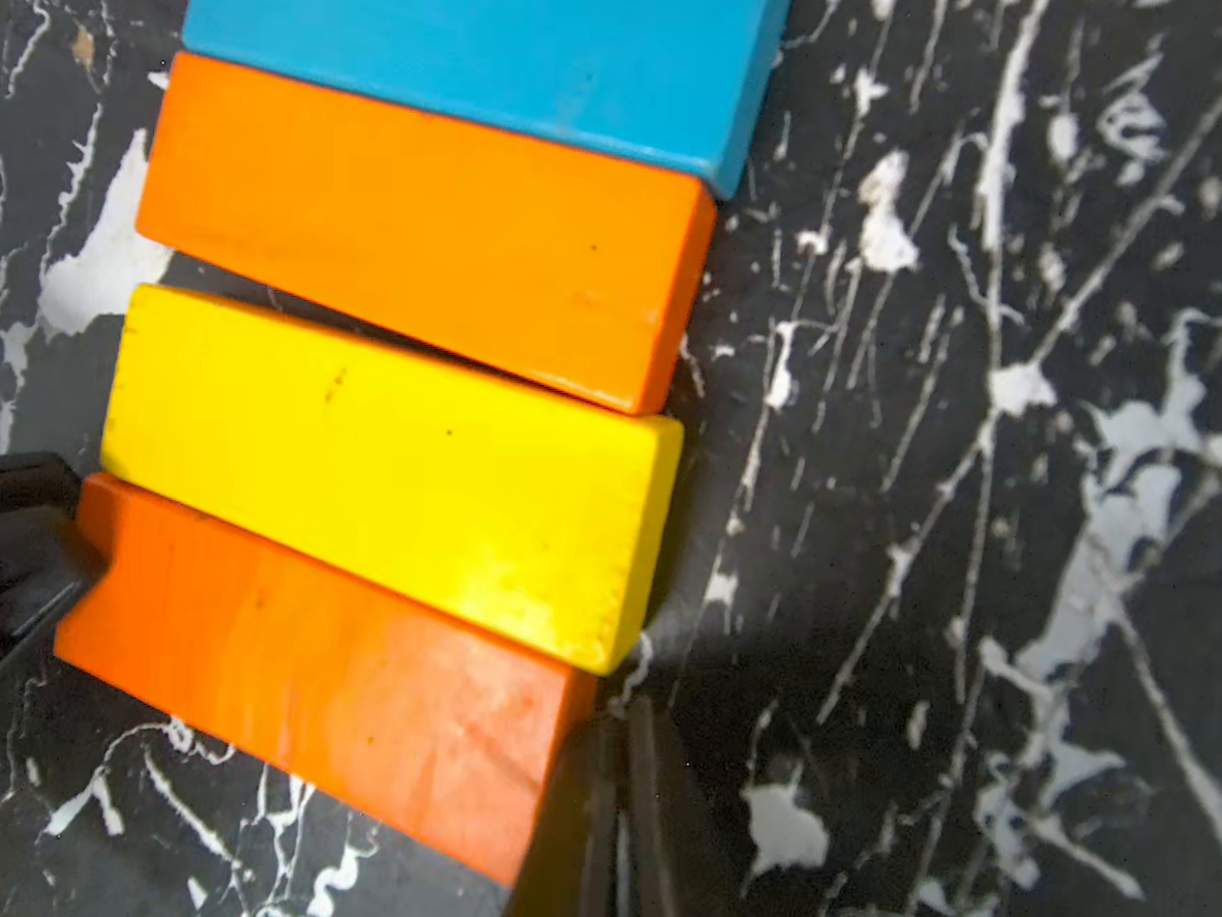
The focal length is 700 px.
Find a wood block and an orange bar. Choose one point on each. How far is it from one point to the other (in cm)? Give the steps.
Wood block: at (431, 474), depth ≈ 9.4 cm
Orange bar: at (418, 716), depth ≈ 9.3 cm
Gap in the image plane ≈ 3.0 cm
Depth gap = 9.4 − 9.3 = 0.1 cm
Distance = √(gap in the image plane² + depth gap²) = √(3.0² + 0.1²) = 3.0 cm
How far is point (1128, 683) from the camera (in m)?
0.081
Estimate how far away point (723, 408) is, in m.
0.097
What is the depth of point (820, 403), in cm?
9.3
